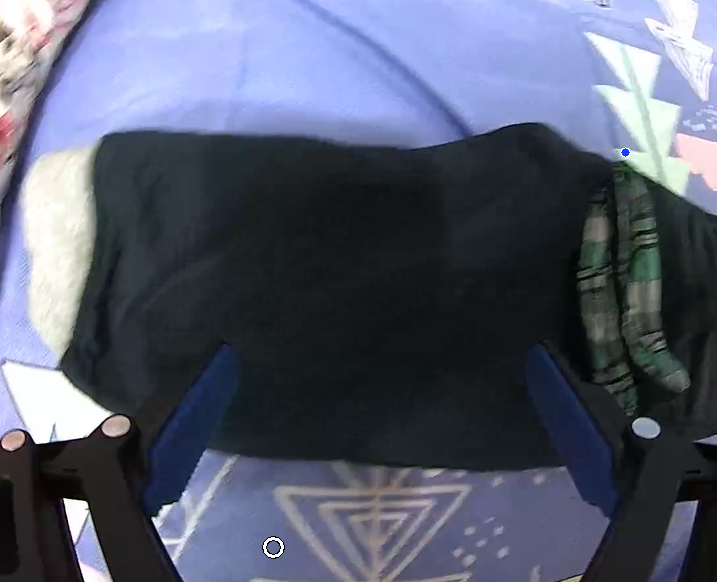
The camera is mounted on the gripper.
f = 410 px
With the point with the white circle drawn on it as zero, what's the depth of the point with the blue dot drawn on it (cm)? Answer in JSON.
{"value_cm": 5.6}
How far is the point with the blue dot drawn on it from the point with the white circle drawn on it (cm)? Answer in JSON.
{"value_cm": 31.7}
